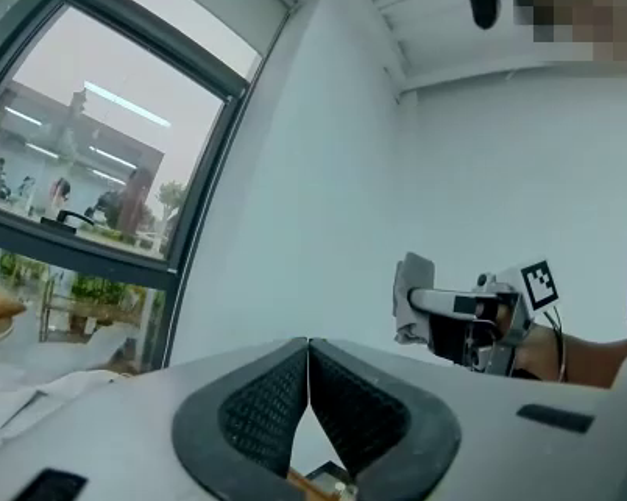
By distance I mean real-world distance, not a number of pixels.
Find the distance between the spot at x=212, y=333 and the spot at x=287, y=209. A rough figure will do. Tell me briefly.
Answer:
Around 18in.
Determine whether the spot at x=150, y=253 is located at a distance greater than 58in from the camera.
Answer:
No.
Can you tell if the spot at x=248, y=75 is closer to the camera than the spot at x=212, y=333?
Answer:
No.
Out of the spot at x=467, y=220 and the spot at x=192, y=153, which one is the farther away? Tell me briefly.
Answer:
The spot at x=467, y=220, I'd say.
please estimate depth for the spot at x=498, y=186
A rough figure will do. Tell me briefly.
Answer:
Looks like 44in.
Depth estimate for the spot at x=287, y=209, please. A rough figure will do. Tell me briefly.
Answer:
That's 31in.
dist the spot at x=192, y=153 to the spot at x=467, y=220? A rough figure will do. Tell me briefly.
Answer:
That's roughly 55in.
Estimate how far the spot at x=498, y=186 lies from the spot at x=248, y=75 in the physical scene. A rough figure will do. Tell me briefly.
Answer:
57in or so.
